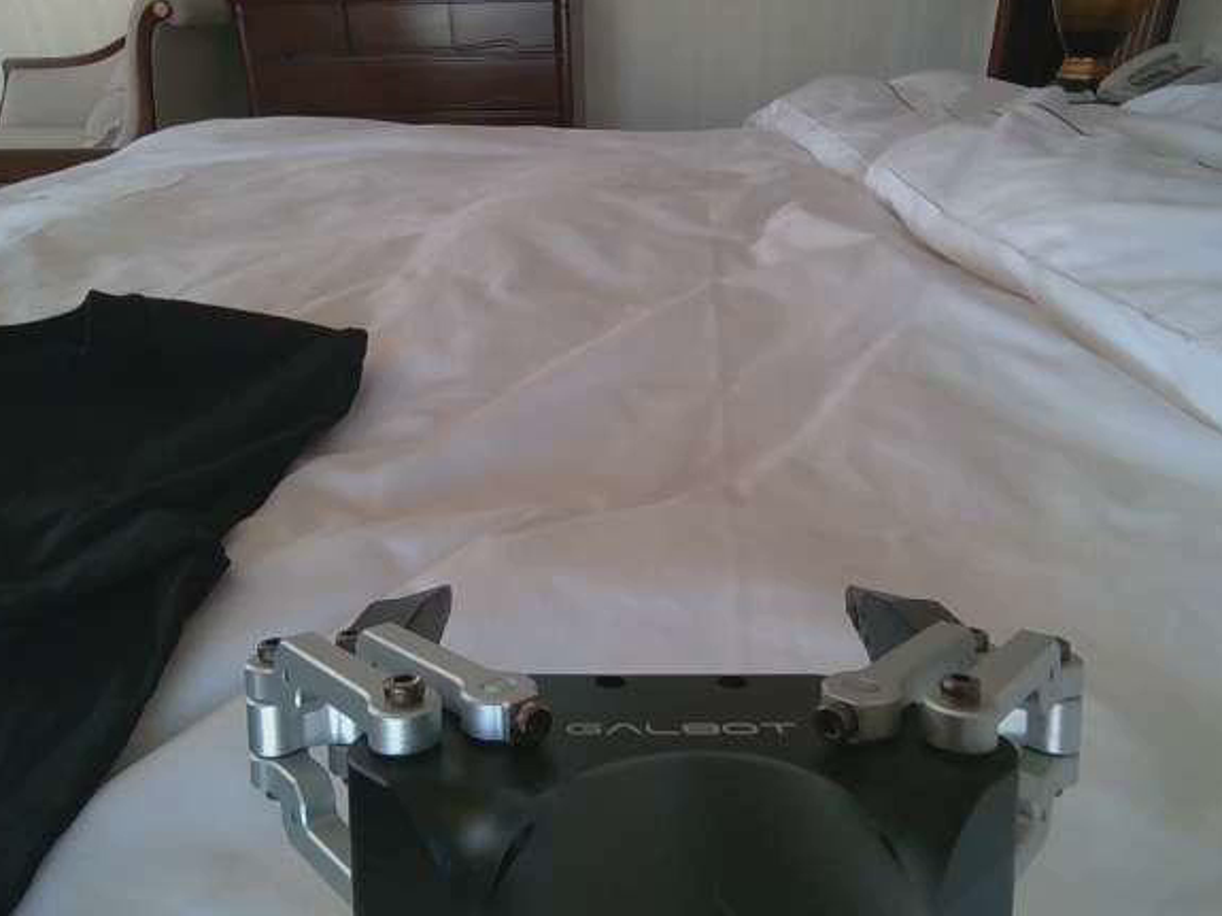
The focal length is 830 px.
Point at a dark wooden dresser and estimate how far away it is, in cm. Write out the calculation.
Pixel: (447, 49)
Edge pixels: (243, 52), (579, 52)
Apparent span = 579 - 243 = 336 px
Actual span ≈ 115.5 cm
Depth = focal length · actual span / apparent span = 830 · 115.5 / 336 = 285.3 cm
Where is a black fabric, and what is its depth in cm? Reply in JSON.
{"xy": [117, 428], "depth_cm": 45.4}
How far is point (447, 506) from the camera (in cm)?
39.1
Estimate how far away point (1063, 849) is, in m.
0.223
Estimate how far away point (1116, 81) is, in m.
1.728
